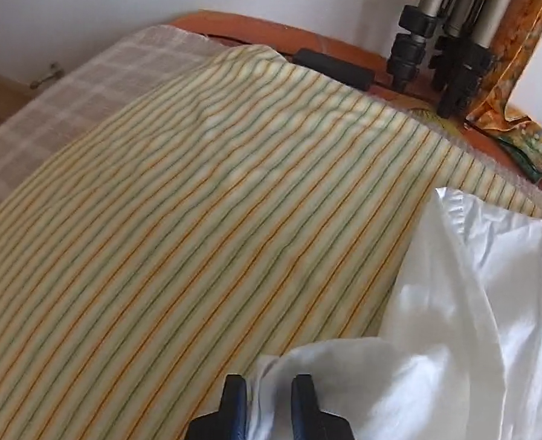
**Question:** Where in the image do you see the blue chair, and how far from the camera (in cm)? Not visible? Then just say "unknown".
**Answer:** unknown

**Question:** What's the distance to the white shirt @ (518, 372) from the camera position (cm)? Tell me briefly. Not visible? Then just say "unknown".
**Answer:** 14.4 centimeters, roughly.

